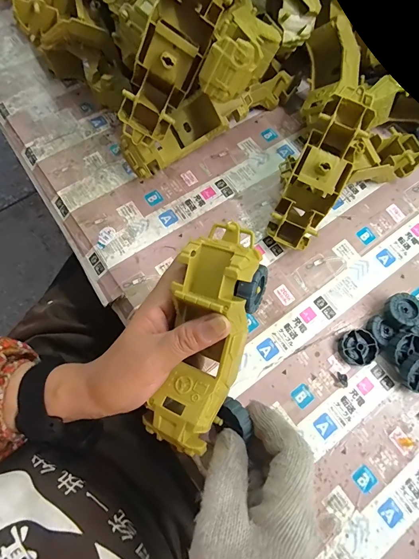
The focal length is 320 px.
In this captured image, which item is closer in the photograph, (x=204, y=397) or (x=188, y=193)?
(x=204, y=397)

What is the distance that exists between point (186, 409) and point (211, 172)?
1.017ft

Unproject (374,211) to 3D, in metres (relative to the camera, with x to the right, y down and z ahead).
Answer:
(0.215, -0.089, 0.410)

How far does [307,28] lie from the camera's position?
0.359 meters

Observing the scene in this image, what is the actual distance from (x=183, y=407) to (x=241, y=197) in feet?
0.907

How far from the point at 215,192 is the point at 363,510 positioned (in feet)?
1.258

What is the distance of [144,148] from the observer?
374 mm

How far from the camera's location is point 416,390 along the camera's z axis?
336 mm

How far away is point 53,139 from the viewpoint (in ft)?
1.464

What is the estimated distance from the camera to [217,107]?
0.373m

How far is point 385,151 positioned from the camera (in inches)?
16.15

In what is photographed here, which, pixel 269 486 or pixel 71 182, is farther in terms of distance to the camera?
pixel 71 182

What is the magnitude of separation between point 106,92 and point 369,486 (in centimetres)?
56.4

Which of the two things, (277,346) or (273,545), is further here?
(277,346)

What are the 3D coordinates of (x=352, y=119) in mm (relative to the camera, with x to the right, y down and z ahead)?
(159, -177, 351)

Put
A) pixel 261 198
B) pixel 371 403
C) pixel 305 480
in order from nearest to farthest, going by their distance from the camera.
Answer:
pixel 305 480 < pixel 371 403 < pixel 261 198

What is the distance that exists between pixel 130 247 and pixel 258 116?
0.889ft

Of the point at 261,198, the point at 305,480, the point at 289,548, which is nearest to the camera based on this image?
the point at 289,548

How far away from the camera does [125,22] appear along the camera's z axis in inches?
12.82

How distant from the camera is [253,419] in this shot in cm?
24.8

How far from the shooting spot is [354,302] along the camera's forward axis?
14.67 inches

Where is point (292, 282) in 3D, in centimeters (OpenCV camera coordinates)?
(9.9, 0.4, 37.7)

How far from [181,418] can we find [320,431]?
0.180 meters
